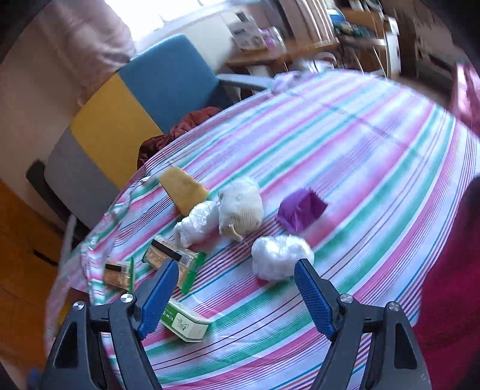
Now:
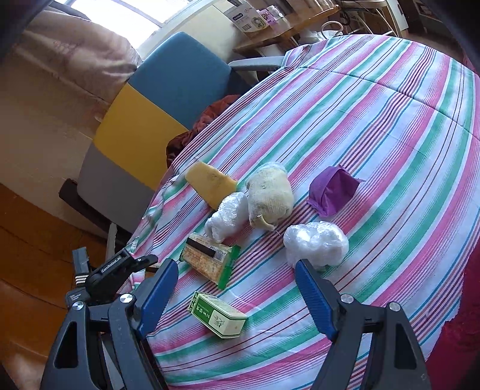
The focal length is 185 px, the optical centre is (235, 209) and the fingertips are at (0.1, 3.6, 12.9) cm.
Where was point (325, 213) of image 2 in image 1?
[293, 229]
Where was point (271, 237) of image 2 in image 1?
[237, 247]
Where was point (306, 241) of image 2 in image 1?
[275, 252]
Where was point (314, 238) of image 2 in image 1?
[282, 249]
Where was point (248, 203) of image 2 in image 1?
[219, 213]
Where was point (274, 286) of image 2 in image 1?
[238, 293]
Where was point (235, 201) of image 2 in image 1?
[207, 209]
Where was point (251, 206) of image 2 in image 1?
[223, 216]
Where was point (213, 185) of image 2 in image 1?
[186, 191]
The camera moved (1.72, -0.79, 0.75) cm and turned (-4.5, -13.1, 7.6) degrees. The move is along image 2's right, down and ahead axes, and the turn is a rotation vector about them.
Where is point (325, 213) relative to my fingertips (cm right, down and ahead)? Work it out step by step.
In image 1: (293, 229)
Lens distortion: too large to triangulate
Estimated depth ≈ 15.6 cm
Right of the camera ≈ 8.2 cm
Down from the camera ≈ 0.3 cm
Offset = (right, down, depth) - fingertips = (8.2, 0.3, 15.6) - (0.1, 3.6, 12.9) = (8.1, -3.3, 2.7) cm
Between the fingers? no
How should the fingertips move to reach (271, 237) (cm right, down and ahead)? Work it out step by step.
In image 1: (237, 247)
Lens distortion: small
With the camera's turn undone = (237, 247) rotated by (4.5, 13.1, -7.6) degrees = (284, 230)
Disparity in x = 284 - 271 = 13 px
Pixels from centre = 284 - 235 = 49 px
Depth = (focal length × move right - pixels from centre × move ahead) / disparity = (185 × 1.72 - 49 × 0.75) / 13 = (318.2 - 36.75) / 13 = 281.45 / 13 = 21.6 cm
Right of the camera = (x - centre x) × depth / focal length = (271 - 235) × 21.6 / 185 = 4.2 cm
Down from the camera = (y - centre y) × depth / focal length = (237 - 209) × 21.6 / 185 = 3.3 cm
Offset = (right, down, depth) - fingertips = (4.2, 3.3, 21.6) - (0.1, 3.6, 12.9) = (4.1, -0.3, 8.7) cm
Between the fingers? no
